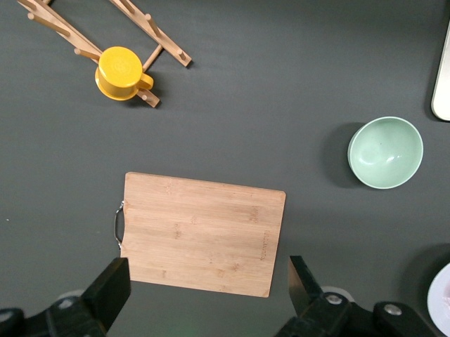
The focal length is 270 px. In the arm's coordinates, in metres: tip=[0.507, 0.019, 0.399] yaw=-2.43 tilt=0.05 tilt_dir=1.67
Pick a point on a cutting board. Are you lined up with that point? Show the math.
Cutting board: at (205, 235)
Spot straight below the gripper: (228, 175)
Offset right in the picture ~ -0.050 m
Offset up in the picture ~ -0.125 m
Picture right, in the arm's axes = (cos(yaw), sin(yaw)) = (cos(-2.43), sin(-2.43)) = (-0.757, -0.653)
Picture up, in the arm's axes = (-sin(yaw), cos(yaw)) = (0.653, -0.757)
Move = offset right * picture right + offset up * picture up = -0.050 * (-0.757, -0.653) + (-0.125) * (0.653, -0.757) = (-0.044, 0.127) m
Target = tip + move = (0.507, 0.019) + (-0.044, 0.127) = (0.463, 0.146) m
Length of the move = sqrt((-0.044)**2 + 0.127**2) = 0.134 m
Lined up (within 0.02 m)? 0.134 >= 0.02, so no
